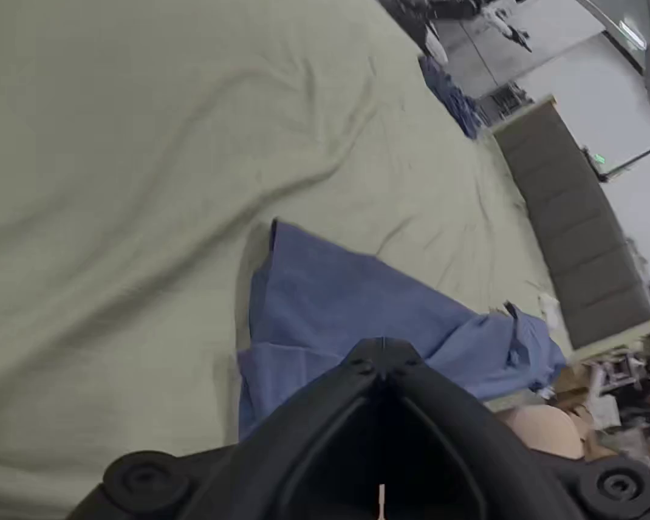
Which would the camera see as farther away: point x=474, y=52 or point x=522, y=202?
point x=474, y=52

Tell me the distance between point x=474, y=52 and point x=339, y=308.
386.4 cm

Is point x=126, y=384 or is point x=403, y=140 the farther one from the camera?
point x=403, y=140

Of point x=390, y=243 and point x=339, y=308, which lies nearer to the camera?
point x=339, y=308

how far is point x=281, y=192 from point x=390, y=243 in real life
14.8 cm

